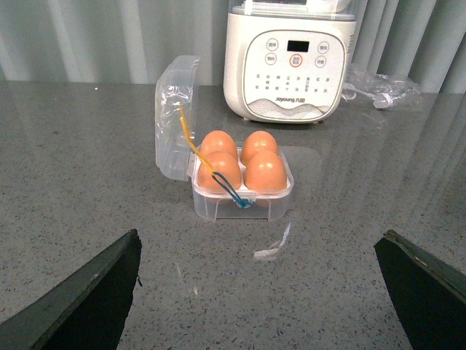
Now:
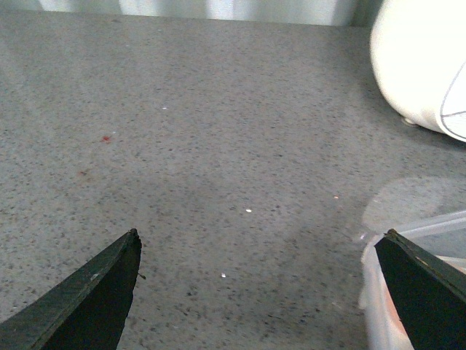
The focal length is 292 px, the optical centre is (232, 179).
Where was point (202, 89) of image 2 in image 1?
[123, 112]
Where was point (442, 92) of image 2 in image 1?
[243, 93]
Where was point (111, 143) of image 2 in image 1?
[59, 135]
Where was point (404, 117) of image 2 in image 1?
[242, 117]
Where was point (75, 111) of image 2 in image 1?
[33, 123]
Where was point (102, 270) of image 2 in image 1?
on the gripper
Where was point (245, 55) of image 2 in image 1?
[154, 98]
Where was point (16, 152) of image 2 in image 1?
out of view
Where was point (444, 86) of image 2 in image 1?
[243, 89]
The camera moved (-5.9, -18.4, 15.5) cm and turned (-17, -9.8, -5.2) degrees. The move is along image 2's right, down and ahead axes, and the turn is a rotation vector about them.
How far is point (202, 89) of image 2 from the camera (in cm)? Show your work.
Match in image 1: (123, 112)
Lens distortion: small
Corrected for the turn = (123, 112) rotated by (17, 9.8, 5.2) degrees = (178, 8)
Shift in y = 8 - 89 = -81 px
Pixels from centre = 8 - 179 = -171 px
Depth = (focal length · move down - pixels from centre · move ahead) / shift = (292 · (-18.4) - (-171) · 15.5) / (-81) = (-5372.8 - (-2650.5)) / (-81) = -2722.3 / (-81) = 33.6 cm
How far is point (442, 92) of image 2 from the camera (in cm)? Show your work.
Match in image 1: (243, 93)
Lens distortion: small
Corrected for the turn = (243, 93) rotated by (17, 9.8, 5.2) degrees = (313, -13)
Shift in x = 313 - 442 = -129 px
Pixels from centre = 313 - 232 = 81 px
Depth = (focal length · move right - pixels from centre · move ahead) / shift = (292 · (-5.9) - 81 · 15.5) / (-129) = (-1722.8 - 1255.5) / (-129) = -2978.3 / (-129) = 23.1 cm
